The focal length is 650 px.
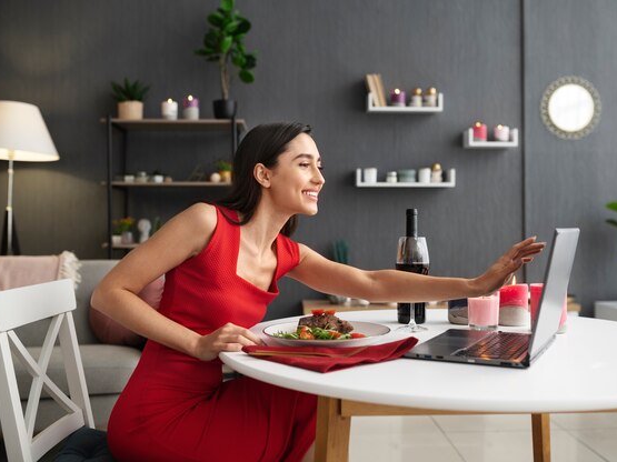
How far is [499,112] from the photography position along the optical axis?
15.2 feet

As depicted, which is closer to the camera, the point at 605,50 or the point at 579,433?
the point at 579,433

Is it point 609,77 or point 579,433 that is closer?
point 579,433

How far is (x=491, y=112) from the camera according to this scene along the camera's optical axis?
464 cm

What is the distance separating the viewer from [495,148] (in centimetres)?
464

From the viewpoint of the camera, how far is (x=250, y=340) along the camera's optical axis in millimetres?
1186

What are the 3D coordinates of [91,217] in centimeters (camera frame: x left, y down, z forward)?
(152, -10, 456)

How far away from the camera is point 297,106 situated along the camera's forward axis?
462 centimetres

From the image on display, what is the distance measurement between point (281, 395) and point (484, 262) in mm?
3569

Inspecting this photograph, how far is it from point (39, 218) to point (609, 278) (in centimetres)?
409

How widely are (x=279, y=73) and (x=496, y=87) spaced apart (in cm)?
157

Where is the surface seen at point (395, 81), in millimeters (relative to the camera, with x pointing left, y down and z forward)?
(-622, -1073, 4632)

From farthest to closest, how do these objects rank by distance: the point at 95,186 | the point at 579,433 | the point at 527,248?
the point at 95,186 → the point at 579,433 → the point at 527,248

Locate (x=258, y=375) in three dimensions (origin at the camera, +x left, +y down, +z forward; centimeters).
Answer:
(8, 23, 101)

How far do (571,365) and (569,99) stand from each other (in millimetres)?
4055

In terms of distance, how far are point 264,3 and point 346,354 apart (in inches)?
156

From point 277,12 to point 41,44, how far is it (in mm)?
1676

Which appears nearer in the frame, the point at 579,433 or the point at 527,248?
the point at 527,248

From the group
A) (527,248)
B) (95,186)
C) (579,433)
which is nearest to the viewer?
(527,248)

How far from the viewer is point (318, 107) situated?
15.2ft

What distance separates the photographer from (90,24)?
4.59 metres

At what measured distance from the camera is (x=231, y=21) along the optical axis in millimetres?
4090

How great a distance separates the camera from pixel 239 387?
1.35 meters
